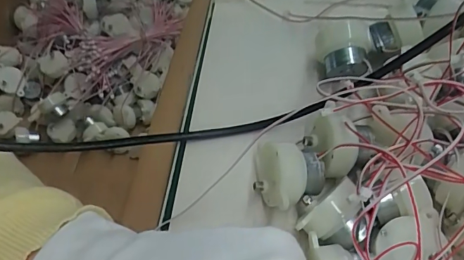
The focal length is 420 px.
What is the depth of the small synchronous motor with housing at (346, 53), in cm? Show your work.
Edges: (342, 20), (342, 76)
Real size ≈ 3.3 cm
Size in pixels = 76 - 20 = 56 px
Depth = focal length × real size / size in pixels = 420 × 3.3 / 56 = 24.8 cm
